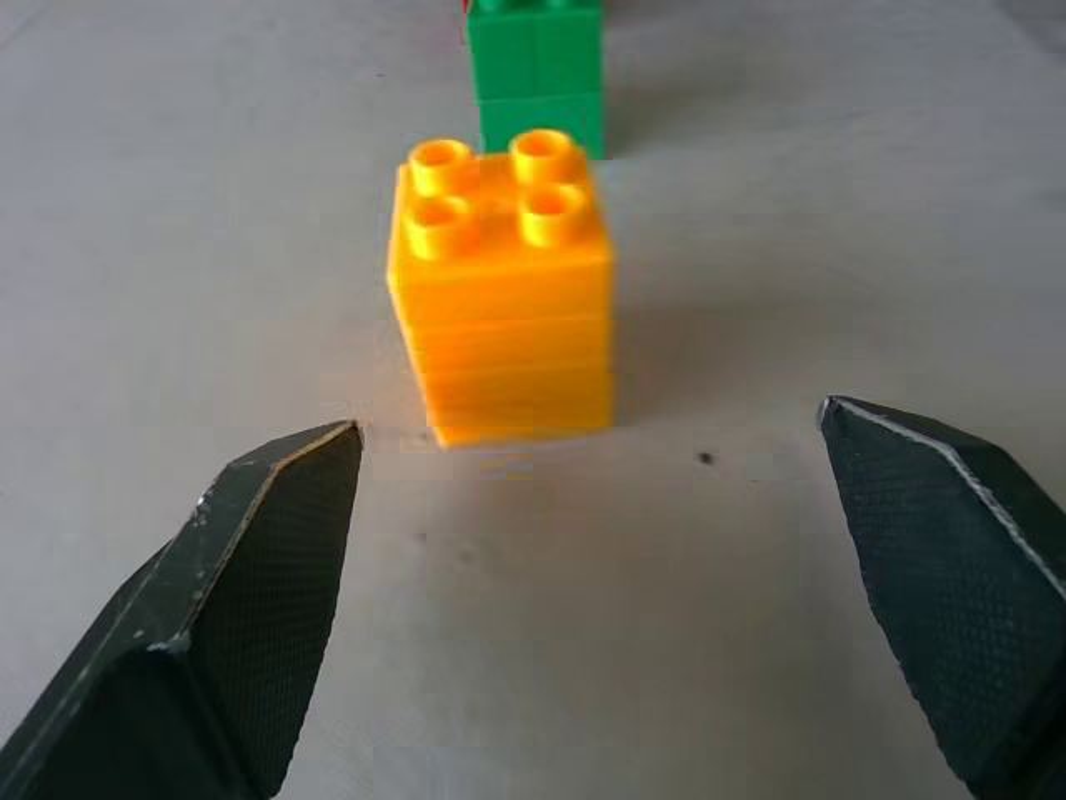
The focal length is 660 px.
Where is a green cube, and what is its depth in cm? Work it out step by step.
Position in the image: (545, 75)
Opposite edges: (473, 81), (601, 78)
Span in the image = √((601 - 473)² + (81 - 78)²) = 128 px
Real span ≈ 3.2 cm
Depth = focal length · real span / span in the image = 660 · 3.2 / 128 = 16.5 cm
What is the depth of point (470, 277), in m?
0.095
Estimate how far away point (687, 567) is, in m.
0.102
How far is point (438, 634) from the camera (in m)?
0.101
